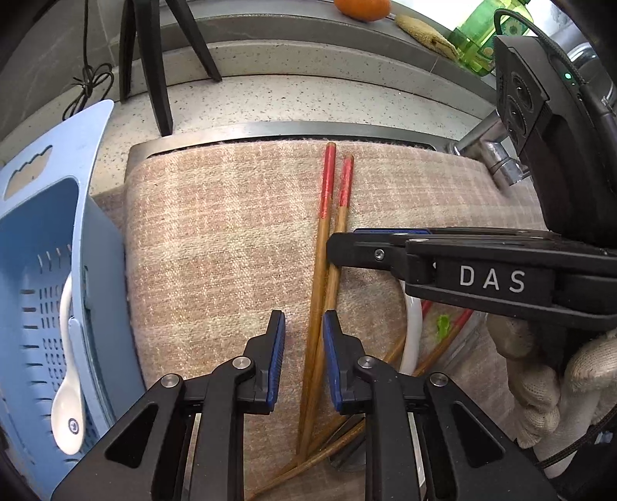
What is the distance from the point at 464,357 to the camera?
15.1 cm

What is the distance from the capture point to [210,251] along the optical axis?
0.423 feet

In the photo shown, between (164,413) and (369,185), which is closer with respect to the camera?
(164,413)

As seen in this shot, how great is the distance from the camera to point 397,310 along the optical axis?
14.7 cm

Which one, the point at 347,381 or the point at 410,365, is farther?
the point at 410,365

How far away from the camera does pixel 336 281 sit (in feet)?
0.452

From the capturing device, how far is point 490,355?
0.515ft

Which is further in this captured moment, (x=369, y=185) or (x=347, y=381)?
(x=369, y=185)

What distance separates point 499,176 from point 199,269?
324mm

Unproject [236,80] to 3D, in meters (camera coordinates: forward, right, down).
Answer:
(0.214, -0.079, -0.206)

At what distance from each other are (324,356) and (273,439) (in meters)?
0.064

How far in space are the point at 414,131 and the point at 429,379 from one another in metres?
0.292

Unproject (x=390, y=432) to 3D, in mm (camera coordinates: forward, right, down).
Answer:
(46, 22, 46)

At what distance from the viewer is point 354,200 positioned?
0.516 ft

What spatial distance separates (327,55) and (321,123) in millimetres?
106

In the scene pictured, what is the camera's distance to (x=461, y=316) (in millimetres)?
150

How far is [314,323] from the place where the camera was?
132 millimetres
